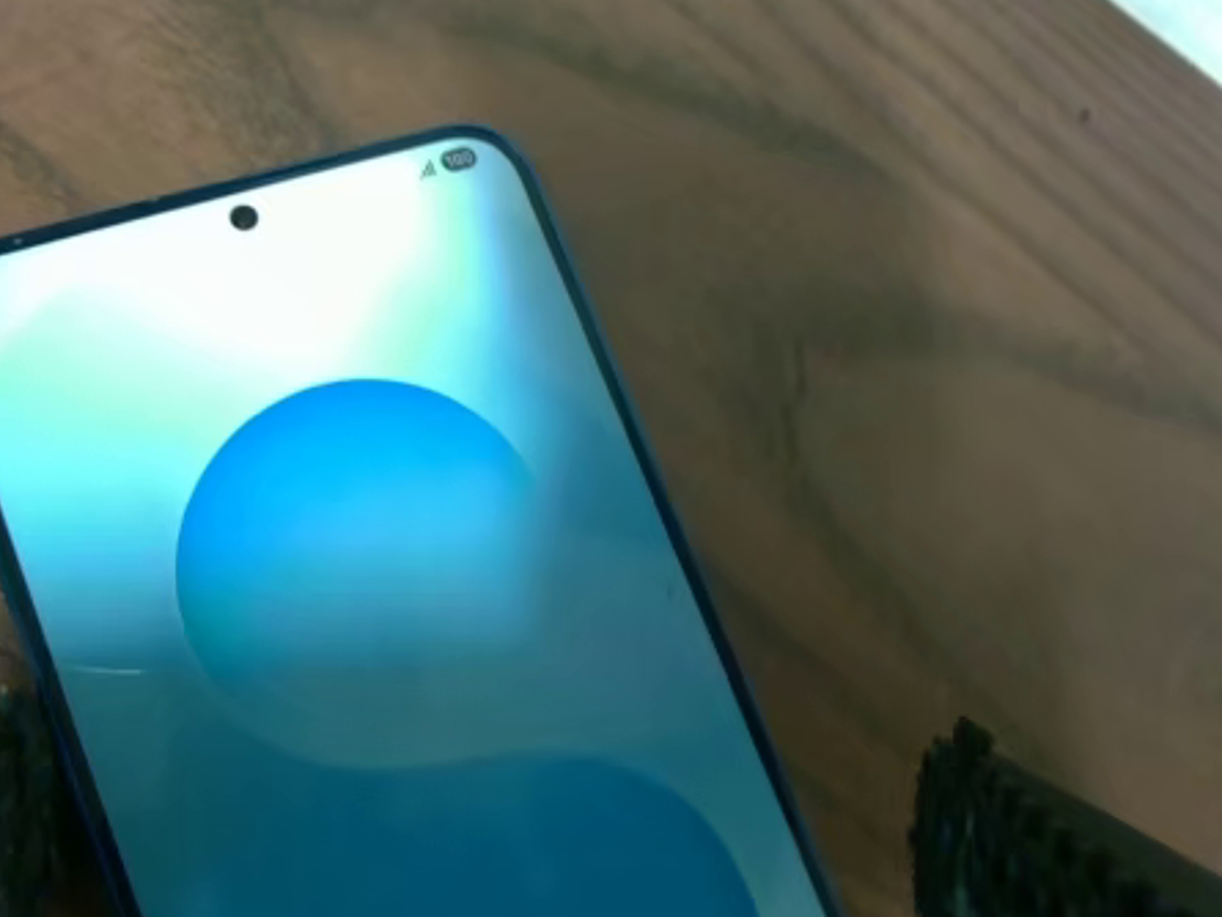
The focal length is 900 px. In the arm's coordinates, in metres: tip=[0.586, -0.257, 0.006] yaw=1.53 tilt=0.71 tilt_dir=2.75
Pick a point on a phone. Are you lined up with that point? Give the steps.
Phone: pixel (413, 580)
Going straight down, the gripper lands at: (464, 772)
Error right in the image: about -0.006 m
Error up in the image: about 0.023 m
Image right, in the arm's axes = (cos(yaw), sin(yaw)) = (cos(1.53), sin(1.53)) = (0.041, 0.999)
Image up, in the arm's axes = (-sin(yaw), cos(yaw)) = (-0.999, 0.041)
Move = error right * image right + error up * image up = -0.006 * (0.041, 0.999) + 0.023 * (-0.999, 0.041) = (-0.023, -0.005) m
Goal = tip + move = (0.586, -0.257) + (-0.023, -0.005) = (0.563, -0.262) m
Distance to move = sqrt((-0.023)^2 + (-0.005)^2) = 0.024 m
Lined up (within 0.02 m)? 0.024 >= 0.02, so no
